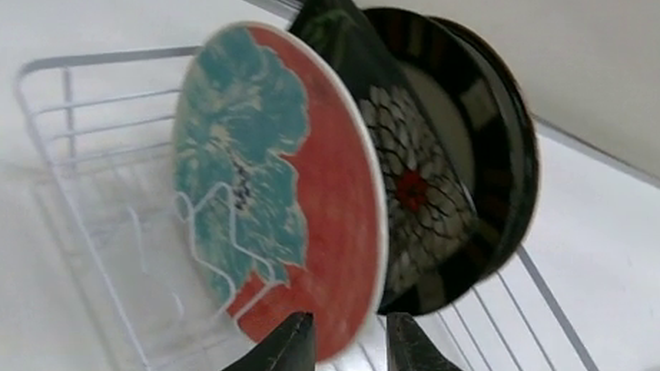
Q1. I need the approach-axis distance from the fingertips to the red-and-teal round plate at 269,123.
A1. 199 mm

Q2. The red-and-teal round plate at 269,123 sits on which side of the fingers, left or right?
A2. left

